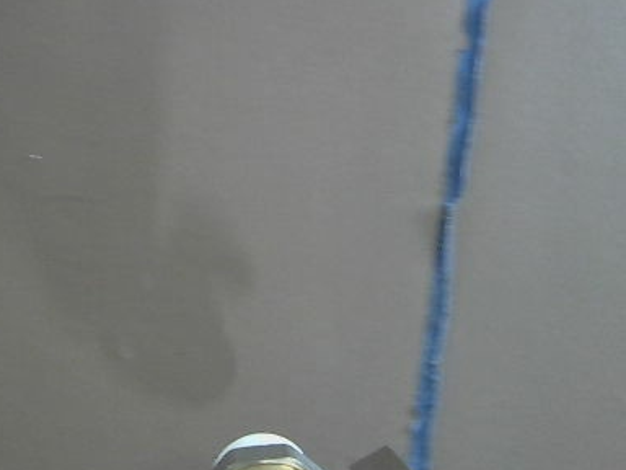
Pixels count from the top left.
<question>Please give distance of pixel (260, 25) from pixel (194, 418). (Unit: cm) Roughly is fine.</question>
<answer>approx. 15 cm</answer>
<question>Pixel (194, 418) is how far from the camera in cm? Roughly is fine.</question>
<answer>approx. 29 cm</answer>
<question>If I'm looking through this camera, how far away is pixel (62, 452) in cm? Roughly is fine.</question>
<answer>approx. 28 cm</answer>
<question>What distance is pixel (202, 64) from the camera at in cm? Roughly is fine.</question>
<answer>approx. 27 cm</answer>
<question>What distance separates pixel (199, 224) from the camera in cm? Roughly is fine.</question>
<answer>approx. 28 cm</answer>
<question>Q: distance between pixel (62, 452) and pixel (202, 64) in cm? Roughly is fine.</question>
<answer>approx. 15 cm</answer>
